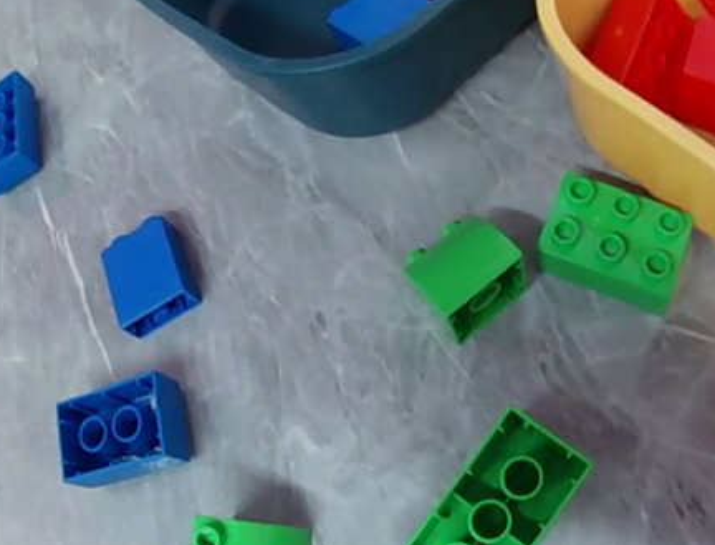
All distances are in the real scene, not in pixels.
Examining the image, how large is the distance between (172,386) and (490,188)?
0.140 metres

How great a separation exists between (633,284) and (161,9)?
0.200 meters

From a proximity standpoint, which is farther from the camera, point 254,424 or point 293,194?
point 293,194

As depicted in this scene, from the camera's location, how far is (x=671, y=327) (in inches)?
8.70

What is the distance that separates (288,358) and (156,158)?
121mm

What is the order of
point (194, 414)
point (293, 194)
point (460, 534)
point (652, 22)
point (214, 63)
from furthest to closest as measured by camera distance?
point (214, 63) > point (293, 194) > point (194, 414) > point (652, 22) > point (460, 534)

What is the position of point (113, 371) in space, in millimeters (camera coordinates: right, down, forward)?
(-100, 39, 274)

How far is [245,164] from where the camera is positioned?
292mm

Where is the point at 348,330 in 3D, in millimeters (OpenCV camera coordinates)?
(-3, 21, 252)

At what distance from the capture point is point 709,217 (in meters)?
0.207

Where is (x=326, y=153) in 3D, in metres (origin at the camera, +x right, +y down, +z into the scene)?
(-0.012, -0.049, 0.283)

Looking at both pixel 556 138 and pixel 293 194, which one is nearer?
pixel 556 138

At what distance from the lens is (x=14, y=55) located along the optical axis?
15.04 inches

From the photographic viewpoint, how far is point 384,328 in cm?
24.9

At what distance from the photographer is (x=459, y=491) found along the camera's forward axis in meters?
0.204

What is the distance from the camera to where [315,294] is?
0.261m

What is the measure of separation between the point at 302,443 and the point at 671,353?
0.433 ft

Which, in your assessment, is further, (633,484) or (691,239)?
(691,239)

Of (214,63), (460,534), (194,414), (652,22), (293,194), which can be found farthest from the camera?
(214,63)

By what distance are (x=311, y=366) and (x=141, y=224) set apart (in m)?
0.094

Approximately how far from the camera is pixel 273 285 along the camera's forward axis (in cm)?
26.7

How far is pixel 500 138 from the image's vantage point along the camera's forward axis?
265mm

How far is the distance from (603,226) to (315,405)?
0.117 metres
